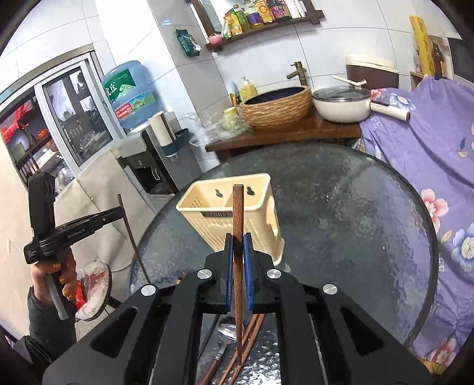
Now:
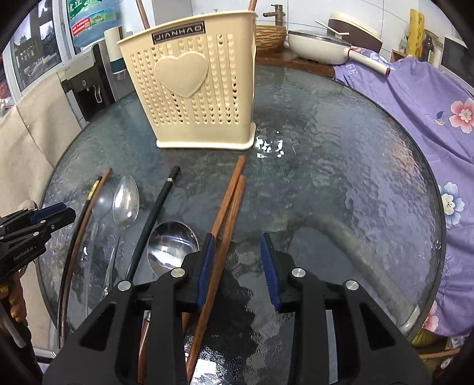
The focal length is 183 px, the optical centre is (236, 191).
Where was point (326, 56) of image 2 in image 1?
[351, 116]
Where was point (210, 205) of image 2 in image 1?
hidden
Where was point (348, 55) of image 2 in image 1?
[370, 108]
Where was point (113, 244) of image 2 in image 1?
hidden
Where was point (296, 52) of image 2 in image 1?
[324, 117]
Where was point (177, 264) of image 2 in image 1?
[233, 337]
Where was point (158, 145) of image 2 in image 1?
hidden
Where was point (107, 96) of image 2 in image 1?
[164, 175]
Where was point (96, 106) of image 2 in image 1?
[155, 181]
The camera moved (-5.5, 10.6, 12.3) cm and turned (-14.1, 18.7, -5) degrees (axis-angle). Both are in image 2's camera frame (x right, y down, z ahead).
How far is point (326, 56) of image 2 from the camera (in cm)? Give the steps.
In image 1: (351, 116)
Lens distortion: too large to triangulate
Estimated depth ≈ 50.1 cm
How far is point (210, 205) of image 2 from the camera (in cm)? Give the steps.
In image 1: hidden, so can't triangulate
Estimated depth ≈ 17.2 cm
